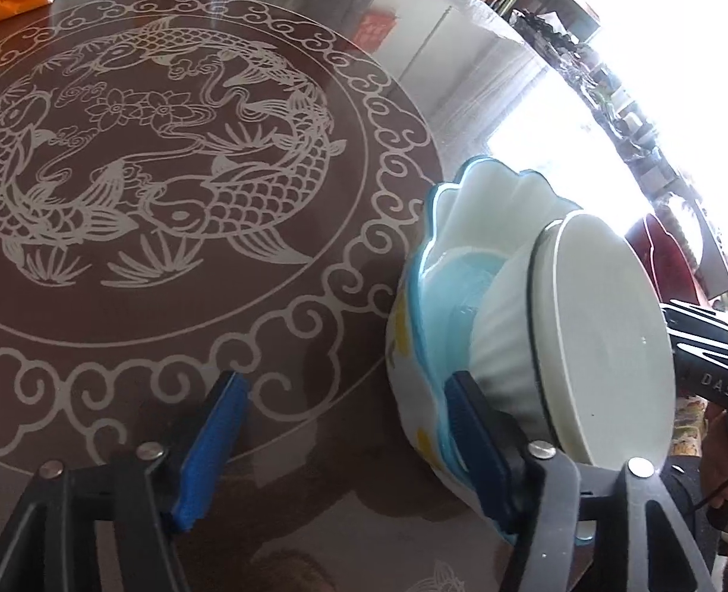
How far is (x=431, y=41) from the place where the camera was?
0.31m

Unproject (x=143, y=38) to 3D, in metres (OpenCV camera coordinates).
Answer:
(-0.141, -0.167, 0.161)

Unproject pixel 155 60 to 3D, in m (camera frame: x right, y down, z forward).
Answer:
(-0.123, -0.141, 0.159)

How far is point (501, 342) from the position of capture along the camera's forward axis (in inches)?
4.20

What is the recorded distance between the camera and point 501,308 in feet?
0.37

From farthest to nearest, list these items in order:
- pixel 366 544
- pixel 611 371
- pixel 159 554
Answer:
pixel 611 371 → pixel 366 544 → pixel 159 554

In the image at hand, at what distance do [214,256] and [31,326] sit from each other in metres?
0.08

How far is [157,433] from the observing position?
0.10 meters

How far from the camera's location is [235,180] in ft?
0.51

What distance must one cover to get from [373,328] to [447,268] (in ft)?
0.14

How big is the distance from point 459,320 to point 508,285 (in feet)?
0.14

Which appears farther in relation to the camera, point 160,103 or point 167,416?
point 160,103

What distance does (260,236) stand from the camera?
0.491 feet

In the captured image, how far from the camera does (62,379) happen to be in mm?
95

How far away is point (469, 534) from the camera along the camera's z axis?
0.14 meters

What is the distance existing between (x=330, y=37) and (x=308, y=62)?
51mm

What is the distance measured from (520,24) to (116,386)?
1033 mm

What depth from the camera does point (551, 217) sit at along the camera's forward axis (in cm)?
18.0

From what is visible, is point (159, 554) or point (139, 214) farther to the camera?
point (139, 214)

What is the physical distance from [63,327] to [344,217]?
0.13 metres

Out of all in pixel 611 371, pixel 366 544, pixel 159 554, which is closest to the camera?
pixel 159 554

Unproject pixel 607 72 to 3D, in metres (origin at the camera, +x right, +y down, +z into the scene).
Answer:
(0.734, -0.646, 0.750)
